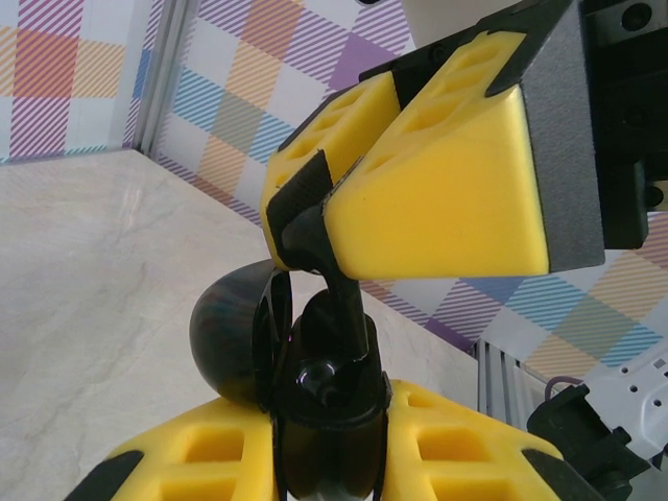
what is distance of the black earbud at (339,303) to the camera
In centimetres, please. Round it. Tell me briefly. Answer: Its depth is about 8 centimetres.
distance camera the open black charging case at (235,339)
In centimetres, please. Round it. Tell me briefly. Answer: Close to 7 centimetres.
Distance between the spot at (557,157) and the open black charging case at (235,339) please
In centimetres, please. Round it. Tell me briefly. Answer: About 7 centimetres, straight-line.
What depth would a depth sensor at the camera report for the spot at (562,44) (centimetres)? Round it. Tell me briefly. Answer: Roughly 8 centimetres.
